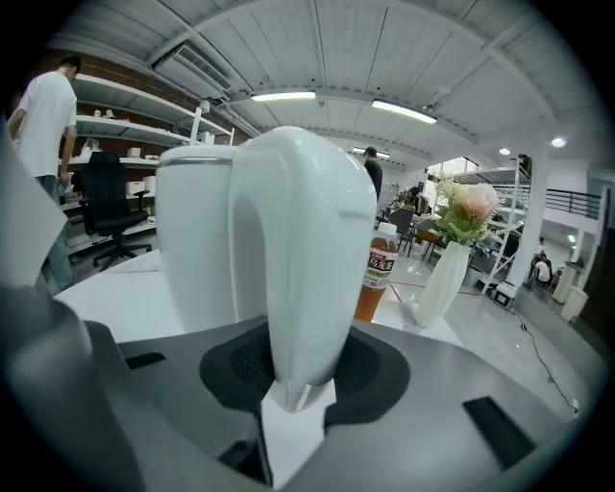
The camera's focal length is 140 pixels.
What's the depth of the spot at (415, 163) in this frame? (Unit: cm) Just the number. 393.7
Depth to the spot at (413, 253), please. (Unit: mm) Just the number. 2641
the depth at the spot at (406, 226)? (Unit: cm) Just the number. 220.0
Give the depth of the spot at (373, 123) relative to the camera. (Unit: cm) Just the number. 282.8
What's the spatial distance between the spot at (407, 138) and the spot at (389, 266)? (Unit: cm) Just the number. 484.3
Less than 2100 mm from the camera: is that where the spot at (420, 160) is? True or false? false
